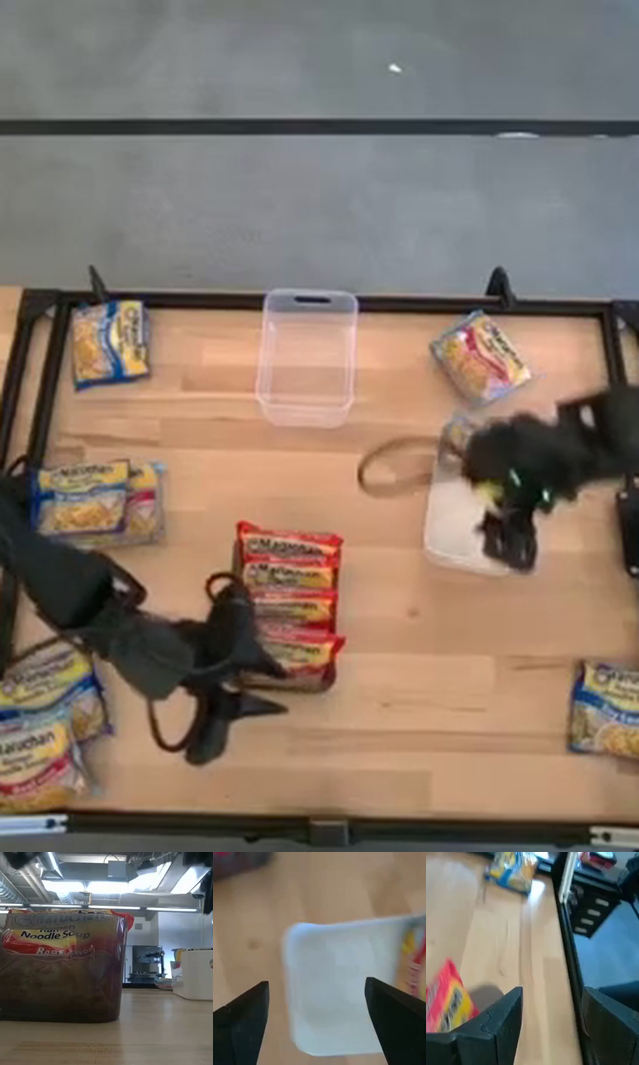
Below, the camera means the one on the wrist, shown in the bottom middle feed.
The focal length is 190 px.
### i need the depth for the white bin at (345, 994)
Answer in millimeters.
About 264 millimeters

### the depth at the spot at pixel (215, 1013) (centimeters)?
About 6.5 centimeters

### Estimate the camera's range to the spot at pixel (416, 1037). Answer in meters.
About 0.071 meters

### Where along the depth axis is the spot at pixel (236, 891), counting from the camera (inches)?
About 10.6 inches

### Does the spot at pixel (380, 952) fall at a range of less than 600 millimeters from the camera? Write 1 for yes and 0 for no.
1

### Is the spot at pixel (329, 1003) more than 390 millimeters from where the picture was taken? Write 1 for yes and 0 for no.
0

